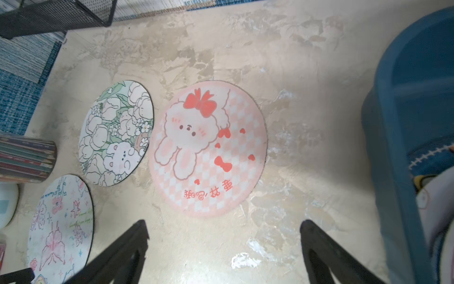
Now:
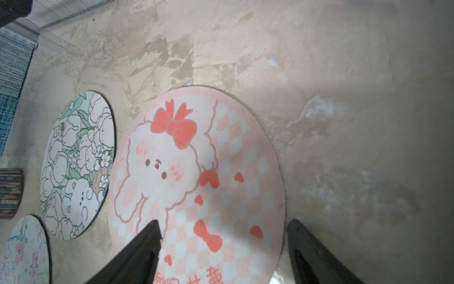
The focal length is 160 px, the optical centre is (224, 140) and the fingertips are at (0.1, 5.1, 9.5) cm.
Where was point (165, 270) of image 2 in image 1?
[195, 188]
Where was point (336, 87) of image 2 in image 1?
[293, 84]
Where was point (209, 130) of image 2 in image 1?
[225, 106]
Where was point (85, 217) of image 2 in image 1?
[128, 167]
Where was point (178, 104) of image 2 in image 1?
[204, 91]
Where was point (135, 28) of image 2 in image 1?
[168, 39]
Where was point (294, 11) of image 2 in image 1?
[274, 44]
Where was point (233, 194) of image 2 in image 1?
[238, 140]
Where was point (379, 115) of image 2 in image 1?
[311, 98]
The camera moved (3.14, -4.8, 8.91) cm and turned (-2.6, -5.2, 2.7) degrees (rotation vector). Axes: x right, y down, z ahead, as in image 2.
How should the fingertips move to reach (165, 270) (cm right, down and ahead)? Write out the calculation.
Match in image 1: (195, 188)
Lens distortion: small
Corrected for the turn = (195, 188) rotated by (2.6, 5.2, -2.7) degrees = (212, 181)
Parallax in y = 181 - 270 = -89 px
Pixels from centre = 181 - 140 = 41 px
Depth = (focal length * move down - pixels from centre * move ahead) / parallax = (160 * (-4.8) - 41 * 8.91) / (-89) = (-768 - 365.31) / (-89) = -1133.31 / (-89) = 12.7 cm
Right of the camera: about -4.6 cm
Down from the camera: about 9.7 cm
From the fingertips = (right, down, depth) - fingertips = (-4.6, 9.7, 12.7) - (0.1, 5.1, 9.5) = (-4.7, 4.6, 3.2) cm
Between the fingers? no
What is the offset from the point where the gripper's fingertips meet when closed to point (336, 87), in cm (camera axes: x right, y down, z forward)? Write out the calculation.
Match in image 1: (293, 84)
Lens distortion: small
Corrected for the turn = (293, 84) rotated by (2.6, 5.2, -2.7) degrees = (309, 69)
Parallax in x = 309 - 336 = -27 px
Pixels from centre = 309 - 224 = 85 px
Depth = (focal length * move right - pixels from centre * move ahead) / parallax = (160 * 3.14 - 85 * 8.91) / (-27) = (502.4 - 757.35) / (-27) = -254.95 / (-27) = 9.4 cm
Right of the camera: about 6.6 cm
Down from the camera: about -2.9 cm
From the fingertips = (right, down, depth) - fingertips = (6.6, -2.9, 9.4) - (0.1, 5.1, 9.5) = (6.5, -8.0, -0.1) cm
Between the fingers? no
